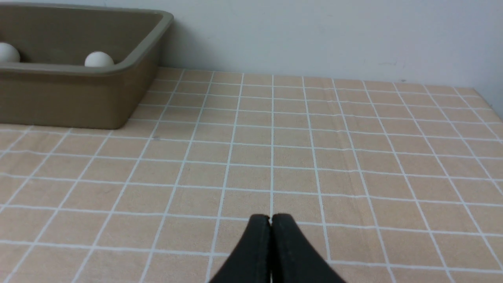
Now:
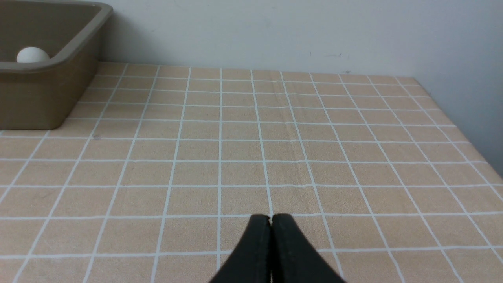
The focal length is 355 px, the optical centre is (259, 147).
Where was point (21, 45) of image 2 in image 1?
[90, 50]
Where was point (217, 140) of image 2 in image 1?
[269, 145]
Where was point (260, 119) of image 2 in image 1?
[312, 126]
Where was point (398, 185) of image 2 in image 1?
[457, 201]
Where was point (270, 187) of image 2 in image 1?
[322, 195]
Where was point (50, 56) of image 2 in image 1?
[116, 61]
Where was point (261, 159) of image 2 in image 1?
[312, 167]
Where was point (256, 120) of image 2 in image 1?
[307, 127]
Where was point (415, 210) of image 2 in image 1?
[476, 230]
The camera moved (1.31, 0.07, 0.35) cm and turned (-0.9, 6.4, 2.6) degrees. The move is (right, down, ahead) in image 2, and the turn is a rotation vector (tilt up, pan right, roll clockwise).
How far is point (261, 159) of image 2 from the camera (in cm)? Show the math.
Match in image 1: (312, 167)
Lens distortion: small
Corrected for the turn = (312, 167) rotated by (0.9, -6.4, -2.6) degrees = (273, 160)
Disparity in x = 273 - 261 = 12 px
Pixels from centre = 273 - 259 = 14 px
Depth = (focal length · move right - pixels from centre · move ahead) / disparity = (355 · 1.31 - 14 · 0.35) / 12 = (465.05 - 4.9) / 12 = 460.15 / 12 = 38.3 cm
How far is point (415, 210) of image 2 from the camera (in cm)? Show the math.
Match in image 1: (476, 230)
Lens distortion: small
Corrected for the turn = (476, 230) rotated by (0.9, -6.4, -2.6) degrees = (427, 211)
Disparity in x = 427 - 415 = 12 px
Pixels from centre = 427 - 259 = 168 px
Depth = (focal length · move right - pixels from centre · move ahead) / disparity = (355 · 1.31 - 168 · 0.35) / 12 = (465.05 - 58.8) / 12 = 406.25 / 12 = 33.9 cm
